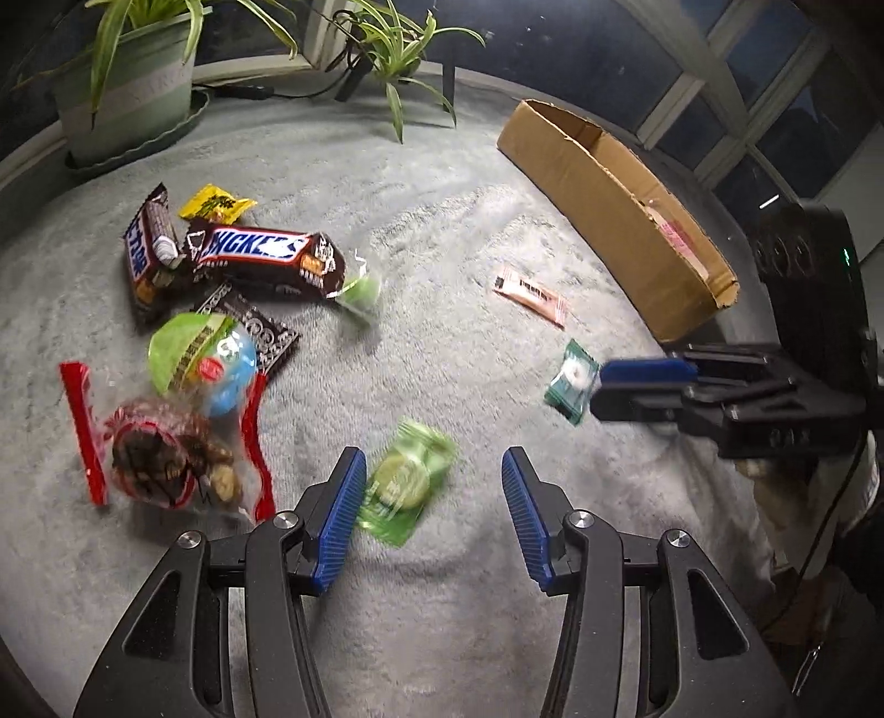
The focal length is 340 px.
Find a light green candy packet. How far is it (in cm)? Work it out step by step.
Position in the image: (406, 480)
Edge pixels: (374, 463), (432, 501)
Size in the image = sqrt((432 - 374)^2 + (501 - 463)^2) = 69 px
True size ≈ 2.6 cm
Depth = focal length * true size / size in the image = 340 * 2.6 / 69 = 12.8 cm
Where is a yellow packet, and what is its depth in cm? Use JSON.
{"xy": [216, 204], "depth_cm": 14.0}
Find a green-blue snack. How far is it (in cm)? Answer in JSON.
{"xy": [204, 353], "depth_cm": 9.9}
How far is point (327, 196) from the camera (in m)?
0.18
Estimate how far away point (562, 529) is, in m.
0.07
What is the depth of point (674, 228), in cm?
28.2
